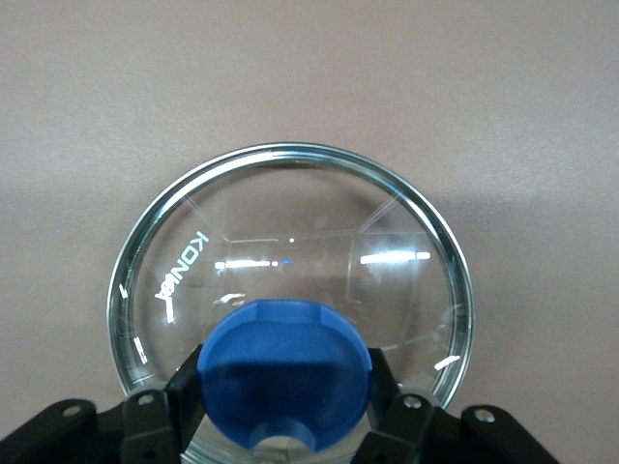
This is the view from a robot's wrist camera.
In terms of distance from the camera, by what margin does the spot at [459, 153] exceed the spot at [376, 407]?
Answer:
0.070 meters behind.
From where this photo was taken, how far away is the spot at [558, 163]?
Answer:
Around 0.204 meters.
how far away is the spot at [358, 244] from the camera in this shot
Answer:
The camera is 0.188 meters from the spot at [358, 244].
